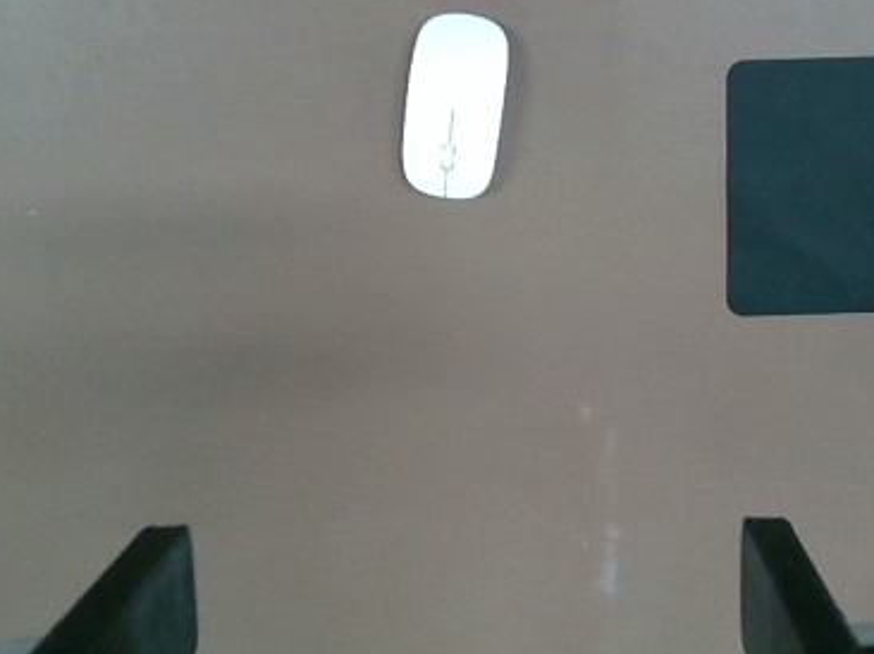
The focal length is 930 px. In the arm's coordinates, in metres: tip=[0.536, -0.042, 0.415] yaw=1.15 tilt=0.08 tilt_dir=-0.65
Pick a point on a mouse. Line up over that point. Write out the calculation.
Mouse: at (457, 84)
Spot straight below the gripper: (526, 176)
Error right in the picture: about -0.040 m
Error up in the picture: about 0.059 m
Picture right, in the arm's axes = (cos(yaw), sin(yaw)) = (cos(1.15), sin(1.15)) = (0.408, 0.913)
Picture up, in the arm's axes = (-sin(yaw), cos(yaw)) = (-0.913, 0.408)
Move = error right * picture right + error up * picture up = -0.040 * (0.408, 0.913) + 0.059 * (-0.913, 0.408) = (-0.070, -0.012) m
Goal = tip + move = (0.536, -0.042) + (-0.070, -0.012) = (0.466, -0.054) m
Distance to move = sqrt((-0.070)^2 + (-0.012)^2) = 0.071 m
Lined up to begin with (within 0.02 m)? 0.071 >= 0.02, so no
